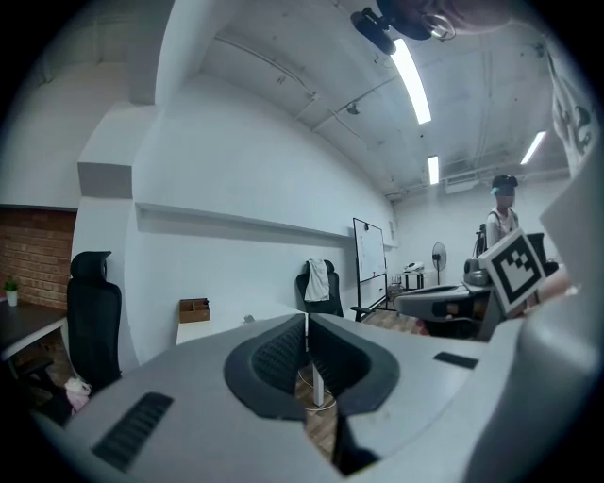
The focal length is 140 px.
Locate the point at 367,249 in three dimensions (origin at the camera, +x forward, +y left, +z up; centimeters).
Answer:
(212.1, -100.8, -12.9)

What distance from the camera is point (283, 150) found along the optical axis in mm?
1402

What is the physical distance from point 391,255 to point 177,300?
4.57 m

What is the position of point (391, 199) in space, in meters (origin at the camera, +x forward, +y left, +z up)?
(4.288, -2.979, 1.424)

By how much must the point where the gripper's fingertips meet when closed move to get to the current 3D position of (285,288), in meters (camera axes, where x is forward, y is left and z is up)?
(1.279, 0.188, -0.421)

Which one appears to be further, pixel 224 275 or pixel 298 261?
pixel 298 261

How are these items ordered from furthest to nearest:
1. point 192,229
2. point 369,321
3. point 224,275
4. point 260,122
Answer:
point 369,321 > point 260,122 > point 224,275 > point 192,229

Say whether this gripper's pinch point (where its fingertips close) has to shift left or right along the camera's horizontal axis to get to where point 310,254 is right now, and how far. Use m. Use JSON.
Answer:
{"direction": "right", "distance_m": 0.071}

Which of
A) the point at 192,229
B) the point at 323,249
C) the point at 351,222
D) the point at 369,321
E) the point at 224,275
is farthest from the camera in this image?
the point at 369,321

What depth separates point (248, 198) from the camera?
1073 millimetres

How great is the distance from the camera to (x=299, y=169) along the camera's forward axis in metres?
1.53

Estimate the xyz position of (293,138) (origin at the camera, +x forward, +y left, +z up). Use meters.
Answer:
(1.541, 0.129, 1.286)

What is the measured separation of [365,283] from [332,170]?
6.961ft

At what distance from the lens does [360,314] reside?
4.321 ft

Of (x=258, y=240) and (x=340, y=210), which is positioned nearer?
(x=258, y=240)

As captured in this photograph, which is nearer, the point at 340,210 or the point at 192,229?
the point at 192,229

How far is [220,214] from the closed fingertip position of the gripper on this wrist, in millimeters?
1066

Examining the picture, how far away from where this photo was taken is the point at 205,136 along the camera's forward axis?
848 millimetres

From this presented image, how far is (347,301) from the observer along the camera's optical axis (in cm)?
211.1

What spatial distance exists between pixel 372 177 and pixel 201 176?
11.822ft

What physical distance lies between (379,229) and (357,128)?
1.91 m

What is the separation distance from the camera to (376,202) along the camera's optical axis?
322.1cm

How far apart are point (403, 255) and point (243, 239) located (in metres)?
4.89

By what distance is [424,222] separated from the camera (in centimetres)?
364.5

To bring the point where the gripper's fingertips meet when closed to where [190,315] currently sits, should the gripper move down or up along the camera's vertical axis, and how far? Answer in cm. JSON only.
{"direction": "down", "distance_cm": 40.7}

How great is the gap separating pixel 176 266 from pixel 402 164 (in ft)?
13.62

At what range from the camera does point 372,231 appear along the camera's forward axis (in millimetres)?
2374
